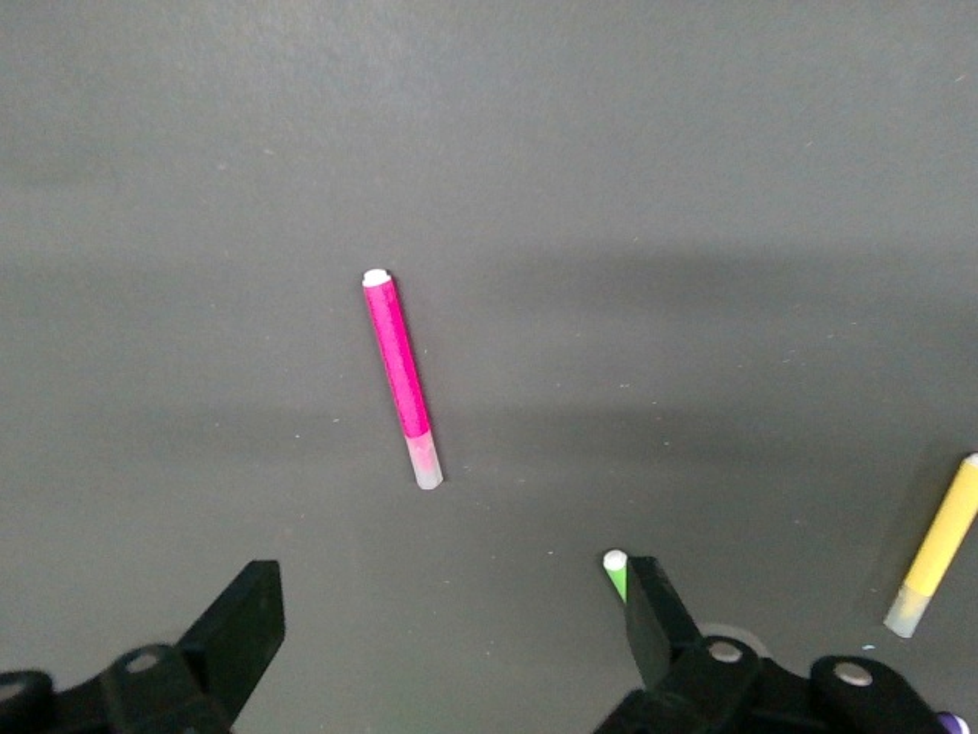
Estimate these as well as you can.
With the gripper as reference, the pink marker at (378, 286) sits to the left.
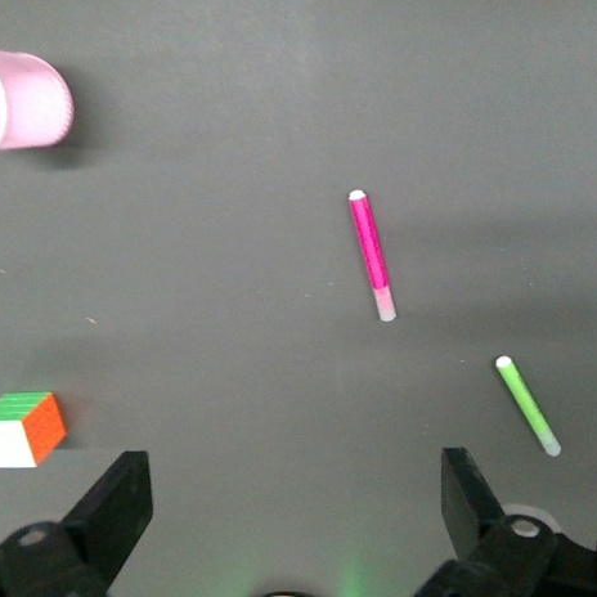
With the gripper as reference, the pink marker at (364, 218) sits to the right.
